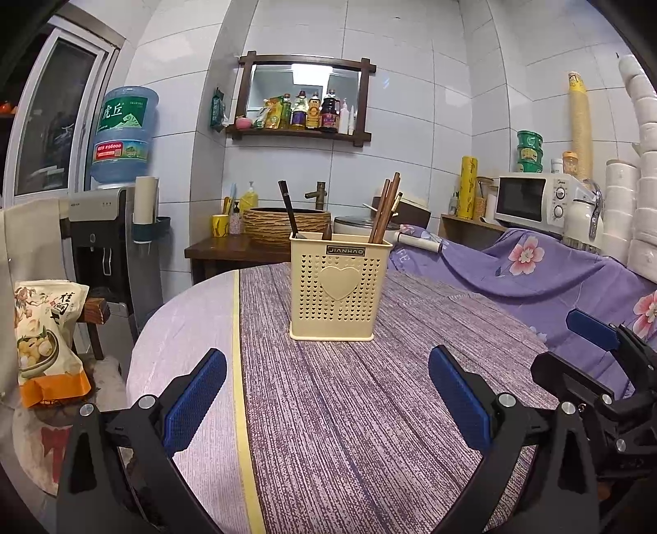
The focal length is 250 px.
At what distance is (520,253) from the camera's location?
0.743m

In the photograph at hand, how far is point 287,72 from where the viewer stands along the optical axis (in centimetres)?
107.7

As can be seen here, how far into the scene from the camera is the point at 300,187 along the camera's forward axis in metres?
1.297

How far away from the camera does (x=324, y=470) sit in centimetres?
17.0

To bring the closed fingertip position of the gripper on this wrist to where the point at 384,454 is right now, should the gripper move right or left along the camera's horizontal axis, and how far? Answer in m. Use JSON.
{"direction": "right", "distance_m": 0.053}

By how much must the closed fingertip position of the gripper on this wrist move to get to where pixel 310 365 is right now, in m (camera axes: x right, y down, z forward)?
(-0.023, 0.083, 0.188)

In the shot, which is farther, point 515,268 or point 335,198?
point 335,198

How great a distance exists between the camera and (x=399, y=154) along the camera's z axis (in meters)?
1.283

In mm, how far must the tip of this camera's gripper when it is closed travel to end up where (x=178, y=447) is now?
91

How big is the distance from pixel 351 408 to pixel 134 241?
2.959ft

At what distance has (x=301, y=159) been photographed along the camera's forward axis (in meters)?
1.248

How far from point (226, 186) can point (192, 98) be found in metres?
0.562

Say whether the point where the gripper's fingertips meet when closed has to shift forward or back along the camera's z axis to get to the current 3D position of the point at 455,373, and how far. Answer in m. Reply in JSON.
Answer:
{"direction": "back", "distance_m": 0.047}

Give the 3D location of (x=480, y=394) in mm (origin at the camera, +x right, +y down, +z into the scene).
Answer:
(53, 41, 69)

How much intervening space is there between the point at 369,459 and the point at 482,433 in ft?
0.566

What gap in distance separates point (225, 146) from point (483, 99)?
159.6cm

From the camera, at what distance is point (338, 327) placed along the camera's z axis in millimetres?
378

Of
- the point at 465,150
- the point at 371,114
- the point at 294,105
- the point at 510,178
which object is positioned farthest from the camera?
the point at 465,150

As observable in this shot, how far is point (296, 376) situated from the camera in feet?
0.967

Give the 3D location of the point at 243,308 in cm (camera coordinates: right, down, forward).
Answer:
(-16.0, 6.0, 45.7)

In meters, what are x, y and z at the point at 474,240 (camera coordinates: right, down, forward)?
(0.841, -0.209, 1.263)

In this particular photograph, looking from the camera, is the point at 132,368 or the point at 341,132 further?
the point at 341,132

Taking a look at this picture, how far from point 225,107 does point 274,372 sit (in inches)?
47.63

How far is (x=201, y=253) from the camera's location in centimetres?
88.6

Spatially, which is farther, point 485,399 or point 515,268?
point 515,268

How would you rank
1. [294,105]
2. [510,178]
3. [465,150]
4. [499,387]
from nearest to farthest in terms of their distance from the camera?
[499,387]
[510,178]
[294,105]
[465,150]

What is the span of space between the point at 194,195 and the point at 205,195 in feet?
0.412
